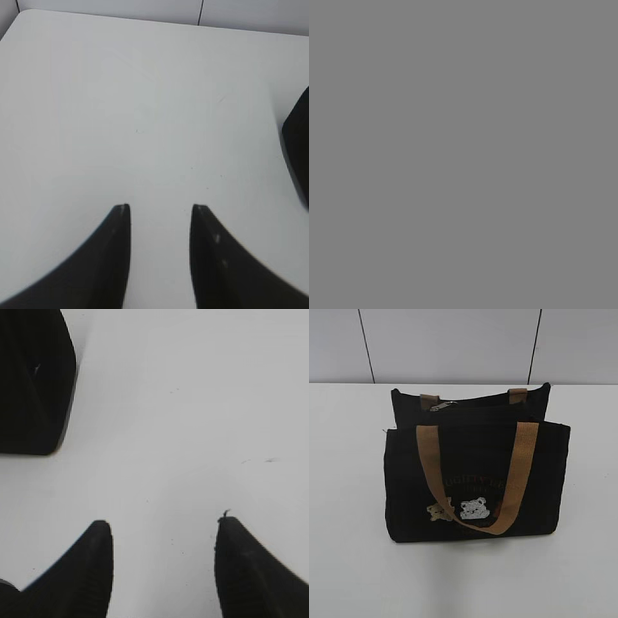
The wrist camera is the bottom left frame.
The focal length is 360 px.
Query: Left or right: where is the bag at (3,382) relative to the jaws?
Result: left
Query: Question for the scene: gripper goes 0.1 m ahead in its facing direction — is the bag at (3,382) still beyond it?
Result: Yes.
